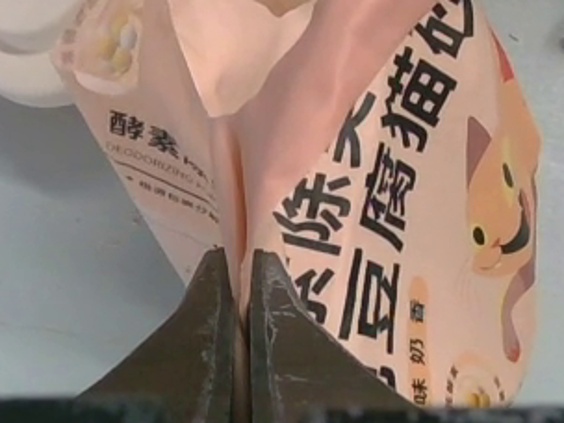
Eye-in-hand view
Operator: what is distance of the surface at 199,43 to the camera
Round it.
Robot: 0.16 meters
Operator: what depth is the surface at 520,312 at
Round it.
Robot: 0.29 meters
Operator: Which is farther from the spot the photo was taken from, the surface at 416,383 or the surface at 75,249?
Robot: the surface at 75,249
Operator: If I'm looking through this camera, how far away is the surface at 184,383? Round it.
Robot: 0.08 meters
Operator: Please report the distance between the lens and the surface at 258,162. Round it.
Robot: 0.14 meters
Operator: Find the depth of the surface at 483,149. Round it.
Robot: 0.25 meters
